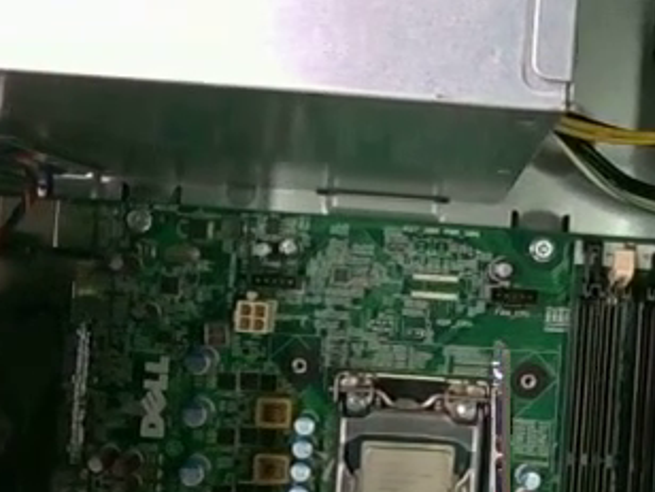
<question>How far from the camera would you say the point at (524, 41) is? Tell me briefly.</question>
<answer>That's 0.134 meters.</answer>
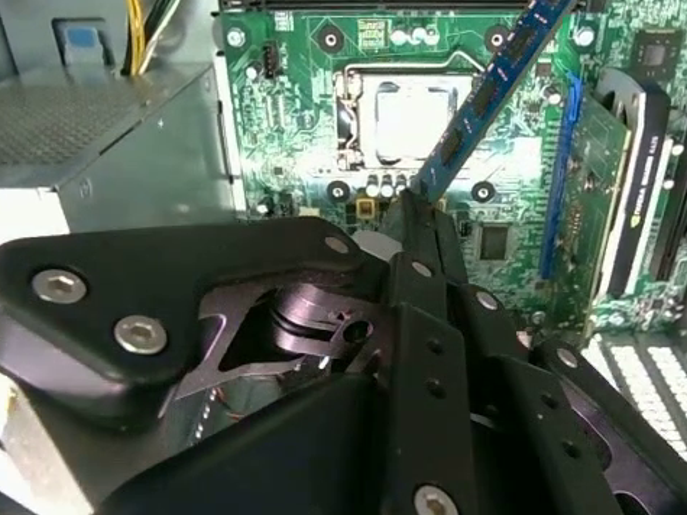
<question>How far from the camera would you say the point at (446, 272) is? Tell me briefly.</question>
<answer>That's 0.135 meters.</answer>
